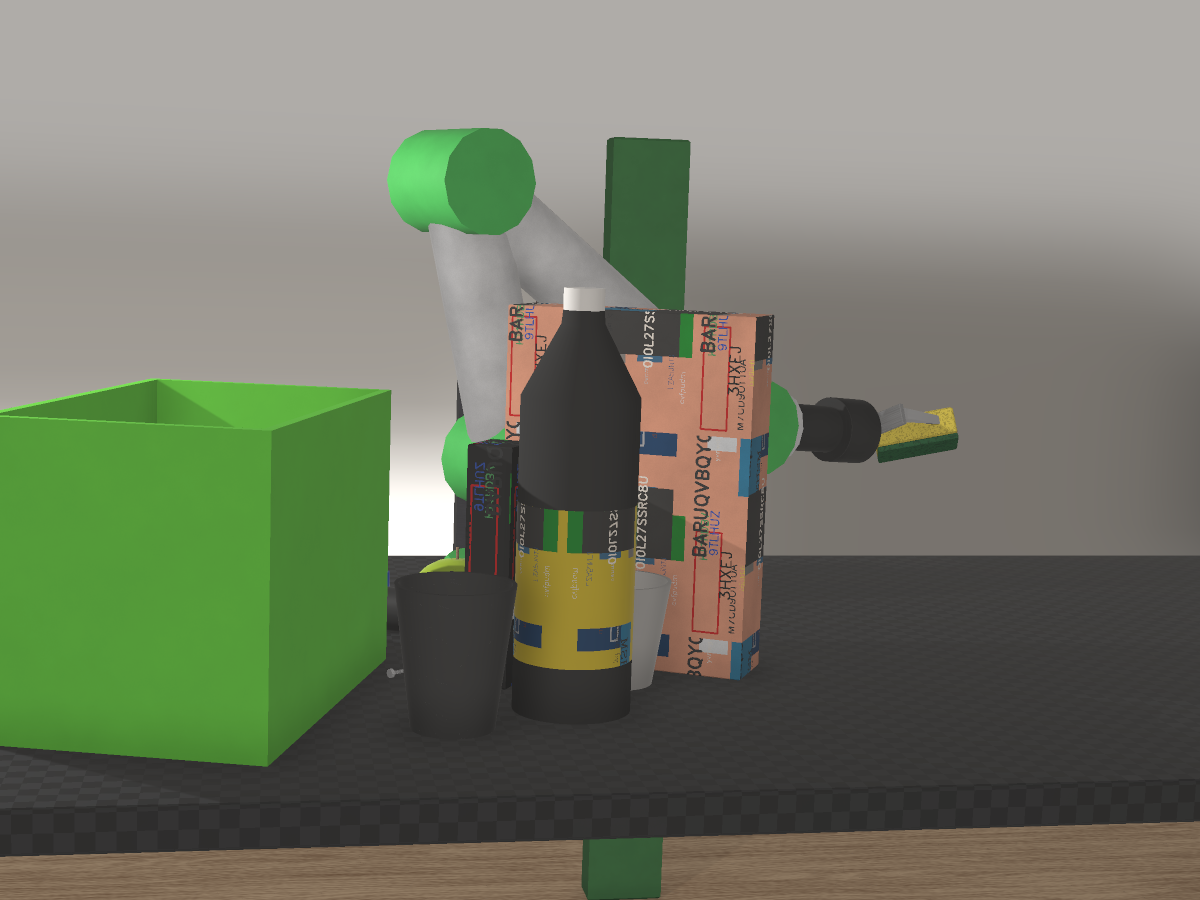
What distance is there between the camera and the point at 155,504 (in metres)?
1.16

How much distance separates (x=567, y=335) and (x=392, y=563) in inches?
25.42

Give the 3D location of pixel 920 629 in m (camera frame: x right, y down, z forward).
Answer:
(0.292, 0.164, 1.644)

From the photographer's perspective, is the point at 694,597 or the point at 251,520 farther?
the point at 694,597

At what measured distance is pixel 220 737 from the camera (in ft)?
3.85

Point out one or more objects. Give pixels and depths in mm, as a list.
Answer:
- sponge (919, 438): 2017 mm

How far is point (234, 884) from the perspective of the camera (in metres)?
3.40

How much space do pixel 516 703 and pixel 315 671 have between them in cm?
15.1

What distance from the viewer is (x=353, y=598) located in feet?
4.46

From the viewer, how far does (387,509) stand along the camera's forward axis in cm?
144.6

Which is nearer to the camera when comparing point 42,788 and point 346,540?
point 42,788

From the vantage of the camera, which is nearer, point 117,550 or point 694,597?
point 117,550

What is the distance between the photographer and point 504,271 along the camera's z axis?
5.439 feet

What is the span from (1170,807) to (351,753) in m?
0.55

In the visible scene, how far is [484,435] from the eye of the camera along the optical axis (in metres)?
1.69

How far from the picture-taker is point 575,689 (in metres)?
1.29

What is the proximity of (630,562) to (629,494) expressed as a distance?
51 millimetres

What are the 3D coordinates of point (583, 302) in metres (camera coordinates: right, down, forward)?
(-0.012, -0.105, 1.285)
